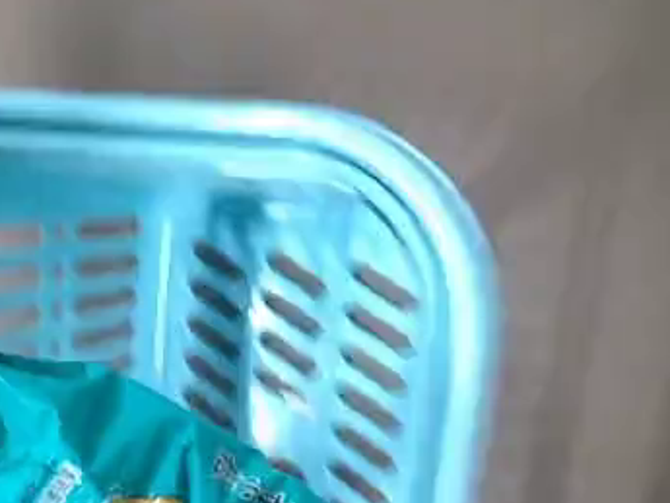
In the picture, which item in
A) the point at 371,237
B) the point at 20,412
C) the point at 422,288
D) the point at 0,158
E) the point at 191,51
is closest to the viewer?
the point at 20,412

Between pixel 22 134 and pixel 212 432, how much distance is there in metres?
0.134

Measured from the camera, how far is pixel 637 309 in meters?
0.356

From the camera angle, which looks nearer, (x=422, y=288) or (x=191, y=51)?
(x=422, y=288)

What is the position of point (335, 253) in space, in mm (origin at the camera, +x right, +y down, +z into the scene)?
(-1, 2, 394)

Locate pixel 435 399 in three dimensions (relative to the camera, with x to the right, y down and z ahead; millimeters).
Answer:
(27, 40, 203)

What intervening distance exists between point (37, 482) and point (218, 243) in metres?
0.272

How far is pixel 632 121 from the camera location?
0.352 metres

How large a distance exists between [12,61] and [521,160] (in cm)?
30.8

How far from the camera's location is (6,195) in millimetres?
305

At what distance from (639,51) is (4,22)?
354 mm

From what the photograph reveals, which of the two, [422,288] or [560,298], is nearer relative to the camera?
[422,288]

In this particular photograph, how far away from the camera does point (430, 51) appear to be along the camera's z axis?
37.6 centimetres

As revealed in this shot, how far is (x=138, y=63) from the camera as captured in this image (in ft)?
1.402

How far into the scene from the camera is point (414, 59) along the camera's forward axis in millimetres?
379

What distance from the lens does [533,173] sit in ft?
1.201

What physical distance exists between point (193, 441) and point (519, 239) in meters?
0.243

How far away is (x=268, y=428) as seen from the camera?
41.2 centimetres

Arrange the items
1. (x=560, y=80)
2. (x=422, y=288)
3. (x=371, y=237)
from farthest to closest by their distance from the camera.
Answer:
(x=371, y=237) > (x=560, y=80) > (x=422, y=288)

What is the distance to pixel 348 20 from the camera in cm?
38.8

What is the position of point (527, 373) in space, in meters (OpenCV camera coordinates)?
(0.092, 0.060, 0.373)

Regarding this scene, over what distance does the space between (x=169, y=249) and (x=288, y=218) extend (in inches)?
2.92

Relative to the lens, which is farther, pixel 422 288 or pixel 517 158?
pixel 517 158
